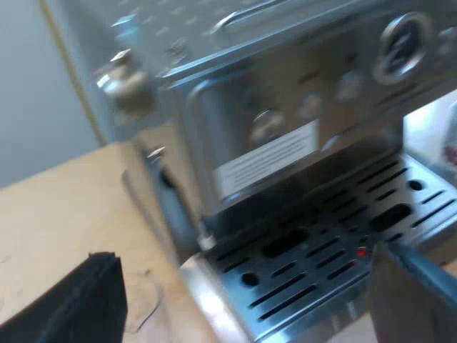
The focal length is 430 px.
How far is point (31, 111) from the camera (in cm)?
107.4
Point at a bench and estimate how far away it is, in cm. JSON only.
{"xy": [57, 208], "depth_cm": 60.4}
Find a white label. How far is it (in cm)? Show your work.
Position in the image: (268, 161)
Opposite edges: (216, 186), (318, 131)
Span in pixels = √((318 − 216)² + (186 − 131)²) = 116 px
Physical span ≈ 7.3 cm
Depth = focal length × physical span / span in pixels = 430 × 7.3 / 116 = 27.1 cm
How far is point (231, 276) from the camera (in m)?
0.427
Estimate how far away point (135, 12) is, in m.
0.276
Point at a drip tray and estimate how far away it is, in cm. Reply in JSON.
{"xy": [315, 264], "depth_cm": 42.8}
